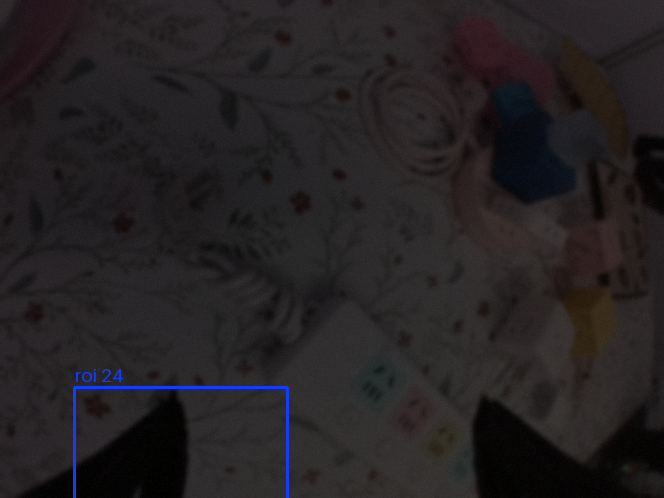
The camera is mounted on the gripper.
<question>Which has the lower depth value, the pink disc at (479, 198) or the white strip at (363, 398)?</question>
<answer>The white strip.</answer>
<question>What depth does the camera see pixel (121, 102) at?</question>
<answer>21.6 cm.</answer>
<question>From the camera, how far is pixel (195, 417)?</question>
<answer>21.0 cm.</answer>
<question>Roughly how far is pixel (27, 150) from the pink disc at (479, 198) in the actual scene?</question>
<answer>36.4 cm.</answer>
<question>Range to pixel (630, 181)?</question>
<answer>46.7 cm.</answer>
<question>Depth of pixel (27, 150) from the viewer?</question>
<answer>18.6 cm.</answer>
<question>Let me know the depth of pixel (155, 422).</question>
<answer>7.7 cm.</answer>
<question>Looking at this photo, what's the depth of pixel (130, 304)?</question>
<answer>20.5 cm.</answer>
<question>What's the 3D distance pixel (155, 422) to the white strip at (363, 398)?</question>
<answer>17.2 cm.</answer>
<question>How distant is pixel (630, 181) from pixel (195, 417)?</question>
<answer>71.8 cm.</answer>
